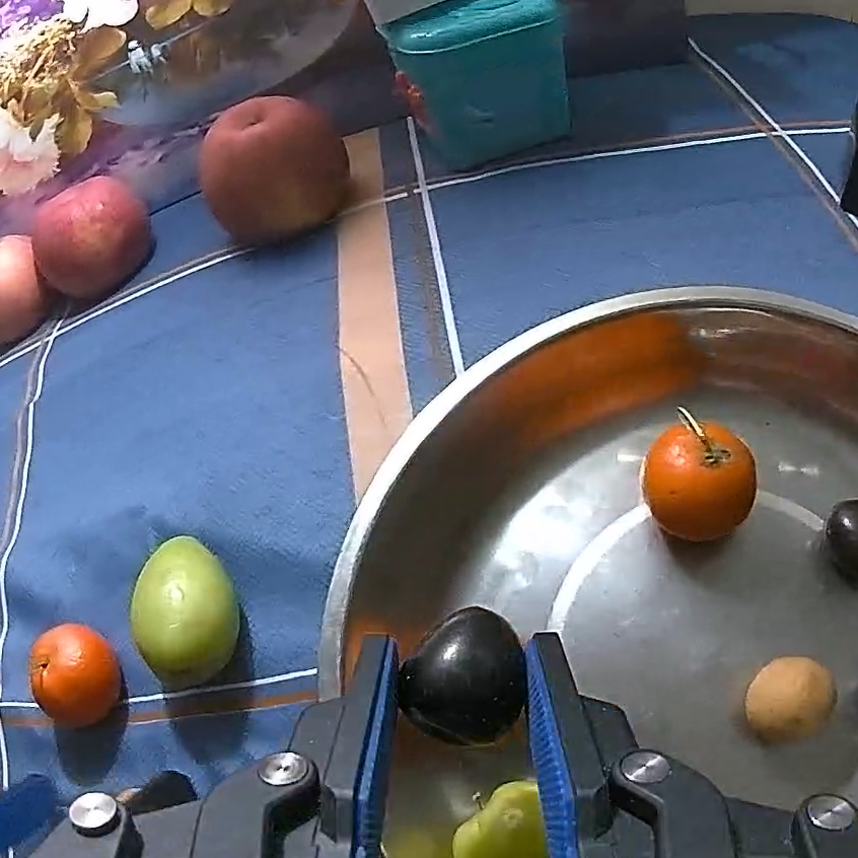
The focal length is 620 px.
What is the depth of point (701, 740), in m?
0.164
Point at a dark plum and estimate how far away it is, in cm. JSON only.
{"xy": [462, 689], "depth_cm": 11.0}
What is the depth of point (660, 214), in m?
0.249
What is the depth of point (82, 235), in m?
0.282
